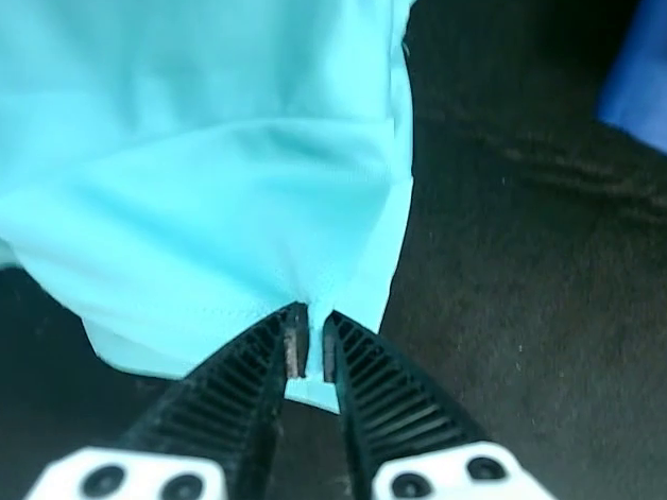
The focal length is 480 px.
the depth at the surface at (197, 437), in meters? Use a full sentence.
The camera sees the surface at (197, 437) at a depth of 0.087 meters.

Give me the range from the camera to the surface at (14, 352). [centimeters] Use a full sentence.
In camera coordinates, the surface at (14, 352) has a depth of 20.5 centimeters.

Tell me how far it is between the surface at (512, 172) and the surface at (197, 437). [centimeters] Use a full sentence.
The distance of the surface at (512, 172) from the surface at (197, 437) is about 14.7 centimeters.

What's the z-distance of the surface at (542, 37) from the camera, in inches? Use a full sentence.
From the lens, the surface at (542, 37) is about 6.7 inches away.

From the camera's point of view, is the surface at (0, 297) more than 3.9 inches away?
Yes.

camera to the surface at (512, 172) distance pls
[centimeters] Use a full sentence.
Measured from the camera, the surface at (512, 172) is 18.2 centimeters away.

